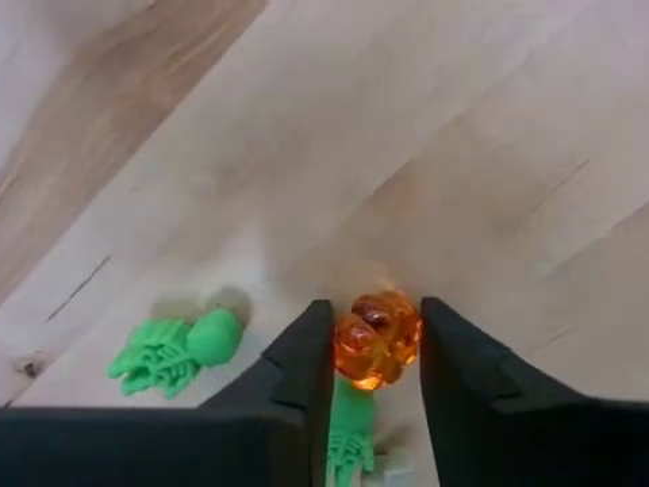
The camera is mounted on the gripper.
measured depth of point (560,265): 101 mm.
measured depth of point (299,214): 101 mm.
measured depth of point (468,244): 100 mm.
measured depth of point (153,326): 112 mm.
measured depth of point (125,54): 91 mm.
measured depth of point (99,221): 104 mm.
